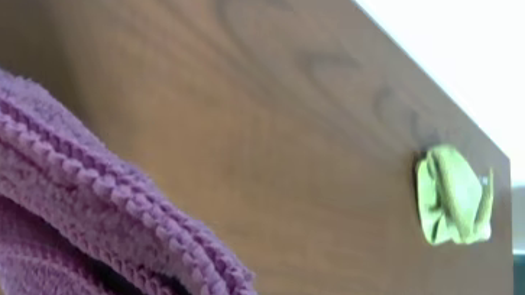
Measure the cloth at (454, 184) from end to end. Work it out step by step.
True size ≈ 11.7 cm
Endpoints: (454, 148), (454, 242)
Size in pixels = 242 − 148 = 94 px
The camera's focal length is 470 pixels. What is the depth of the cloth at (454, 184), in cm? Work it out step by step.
Distance = focal length × true size / size in pixels = 470 × 11.7 / 94 = 58.5 cm
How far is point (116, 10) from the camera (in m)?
0.262
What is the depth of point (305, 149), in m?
0.386
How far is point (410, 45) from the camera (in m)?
0.561
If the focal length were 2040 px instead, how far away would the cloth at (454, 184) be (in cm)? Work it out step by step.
Distance = focal length × true size / size in pixels = 2040 × 11.7 / 94 = 253.9 cm
